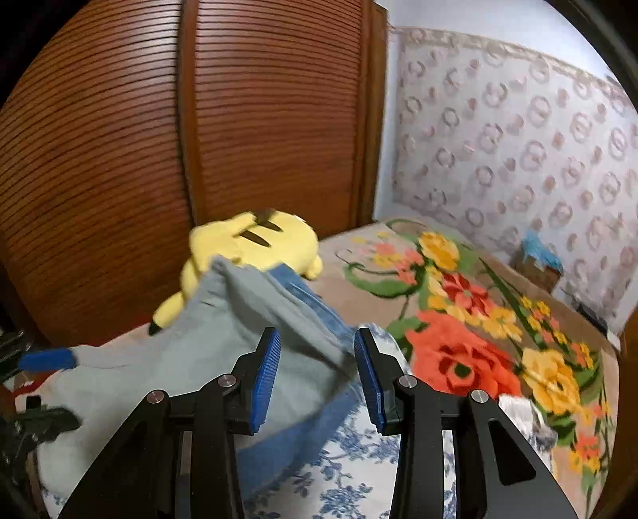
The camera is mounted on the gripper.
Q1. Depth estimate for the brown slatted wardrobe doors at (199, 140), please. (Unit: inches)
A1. It's 22.9 in away.

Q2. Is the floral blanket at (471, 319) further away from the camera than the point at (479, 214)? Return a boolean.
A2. False

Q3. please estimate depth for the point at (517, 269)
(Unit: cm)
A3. About 109.8 cm from the camera.

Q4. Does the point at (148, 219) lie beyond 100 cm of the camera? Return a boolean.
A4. False

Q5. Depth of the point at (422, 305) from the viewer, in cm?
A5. 69.4 cm from the camera.

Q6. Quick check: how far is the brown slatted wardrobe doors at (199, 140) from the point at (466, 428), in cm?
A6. The distance is about 76.8 cm.

